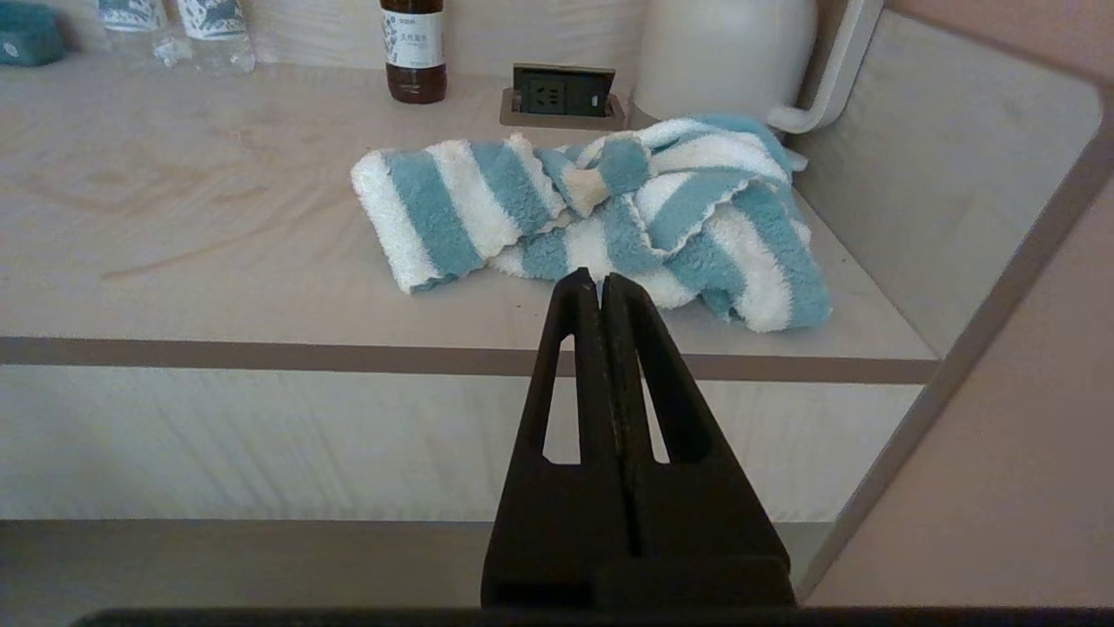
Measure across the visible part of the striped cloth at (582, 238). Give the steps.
True span ≈ 27.1 cm
Edges: (387, 257), (801, 217)
Span in pixels = √((801 - 387)² + (257 - 217)²) = 416 px
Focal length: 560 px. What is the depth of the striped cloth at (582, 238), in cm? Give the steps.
Depth = focal length · true span / span in pixels = 560 · 27.1 / 416 = 36.5 cm
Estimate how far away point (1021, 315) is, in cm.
31.7
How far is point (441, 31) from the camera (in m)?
0.637
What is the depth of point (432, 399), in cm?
35.8
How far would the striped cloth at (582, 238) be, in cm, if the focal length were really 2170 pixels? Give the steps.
Depth = focal length · true span / span in pixels = 2170 · 27.1 / 416 = 141.4 cm
